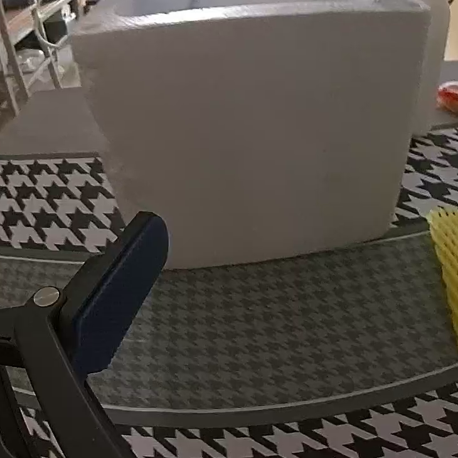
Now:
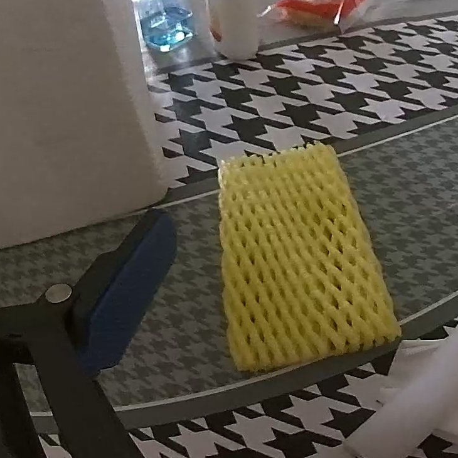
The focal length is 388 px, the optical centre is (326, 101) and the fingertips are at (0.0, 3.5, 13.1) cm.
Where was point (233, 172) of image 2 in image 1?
[442, 218]
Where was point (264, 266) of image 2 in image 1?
out of view
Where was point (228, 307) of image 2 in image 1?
[455, 305]
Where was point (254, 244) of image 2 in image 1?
out of view
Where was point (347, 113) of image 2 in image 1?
out of view
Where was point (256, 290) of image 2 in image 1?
out of view
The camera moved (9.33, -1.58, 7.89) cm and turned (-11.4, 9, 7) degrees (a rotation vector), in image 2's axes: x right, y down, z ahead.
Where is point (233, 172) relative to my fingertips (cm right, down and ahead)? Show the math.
Same point in image 1: (442, 218)
Lens distortion: too large to triangulate
Estimated depth ≈ 19.4 cm
Right of the camera ≈ -4.8 cm
Down from the camera ≈ 3.6 cm
Offset = (right, down, depth) - fingertips = (-4.8, 3.6, 19.4) - (0.0, 3.5, 13.1) = (-4.8, 0.1, 6.3) cm
Between the fingers? no
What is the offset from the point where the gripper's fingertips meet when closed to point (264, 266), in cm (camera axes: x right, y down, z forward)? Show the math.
Same point in image 1: out of view, so can't triangulate
Estimated depth ≈ 15.4 cm
Right of the camera ≈ -2.7 cm
Down from the camera ≈ 7.1 cm
Offset = (right, down, depth) - fingertips = (-2.7, 7.1, 15.4) - (0.0, 3.5, 13.1) = (-2.7, 3.6, 2.3) cm
Between the fingers? no
